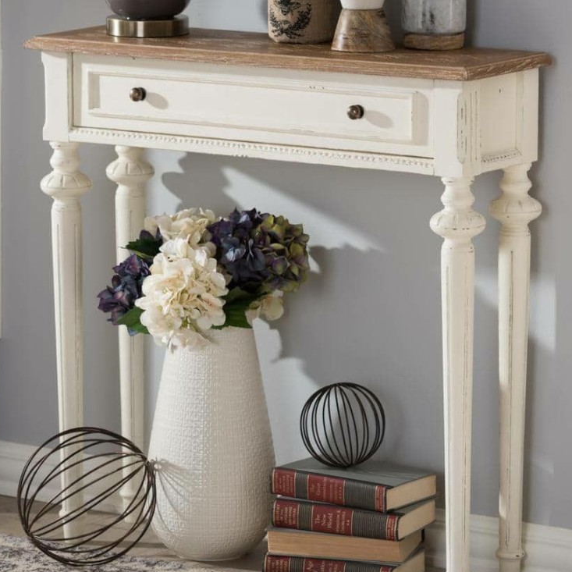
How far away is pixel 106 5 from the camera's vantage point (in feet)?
15.4

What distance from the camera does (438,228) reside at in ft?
12.4

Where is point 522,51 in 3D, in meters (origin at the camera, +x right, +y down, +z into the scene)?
(0.40, -0.40, 4.06)

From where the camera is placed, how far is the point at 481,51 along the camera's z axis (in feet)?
13.2

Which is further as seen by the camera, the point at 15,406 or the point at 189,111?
the point at 15,406

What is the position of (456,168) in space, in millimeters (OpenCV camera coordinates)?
(266, -183, 3697)

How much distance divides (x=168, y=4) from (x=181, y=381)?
693 mm

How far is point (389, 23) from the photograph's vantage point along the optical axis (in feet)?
13.7

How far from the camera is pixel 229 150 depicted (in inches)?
158

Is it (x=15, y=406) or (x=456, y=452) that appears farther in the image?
(x=15, y=406)

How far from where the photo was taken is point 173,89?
4.07m

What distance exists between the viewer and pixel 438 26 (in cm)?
397

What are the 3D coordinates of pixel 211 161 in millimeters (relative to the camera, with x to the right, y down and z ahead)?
(-146, -244, 4653)

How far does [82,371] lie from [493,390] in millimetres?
818

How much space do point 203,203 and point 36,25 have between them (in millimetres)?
522

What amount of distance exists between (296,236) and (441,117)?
74cm

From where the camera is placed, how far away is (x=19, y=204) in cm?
499

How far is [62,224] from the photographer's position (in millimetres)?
4426

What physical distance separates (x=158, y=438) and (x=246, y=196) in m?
0.52

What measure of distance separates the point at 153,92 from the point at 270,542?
840 millimetres

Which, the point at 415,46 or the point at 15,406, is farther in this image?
the point at 15,406
